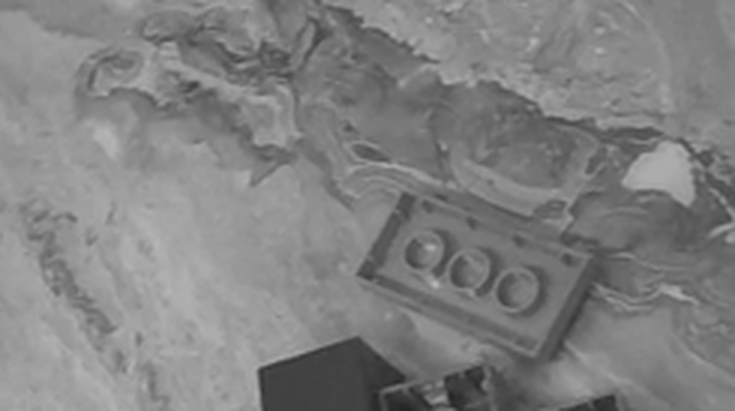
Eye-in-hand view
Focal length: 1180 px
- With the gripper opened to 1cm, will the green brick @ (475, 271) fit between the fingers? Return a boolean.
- false
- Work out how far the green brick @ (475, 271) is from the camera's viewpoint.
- about 33.4cm
